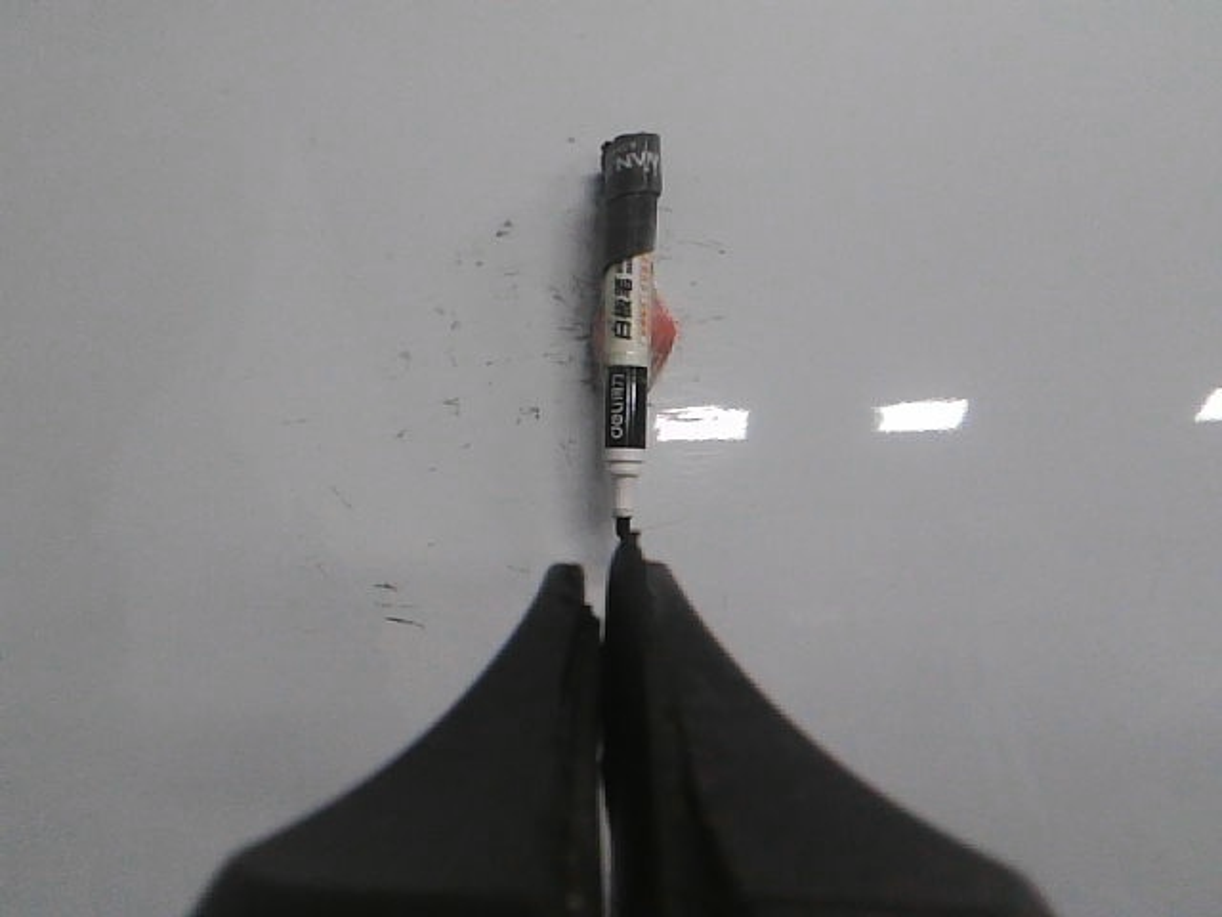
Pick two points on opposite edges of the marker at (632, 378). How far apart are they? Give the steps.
Real span ≈ 13.1 cm
Edge pixels: (632, 134), (632, 516)
Span in the image = 516 - 134 = 382 px
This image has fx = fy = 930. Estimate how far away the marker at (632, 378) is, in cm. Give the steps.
Depth = focal length · real span / span in the image = 930 · 13.1 / 382 = 31.9 cm
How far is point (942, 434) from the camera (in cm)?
34.7
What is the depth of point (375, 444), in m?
0.34
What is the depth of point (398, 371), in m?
0.34
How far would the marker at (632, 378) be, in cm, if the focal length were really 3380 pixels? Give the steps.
Depth = focal length · real span / span in the image = 3380 · 13.1 / 382 = 115.9 cm
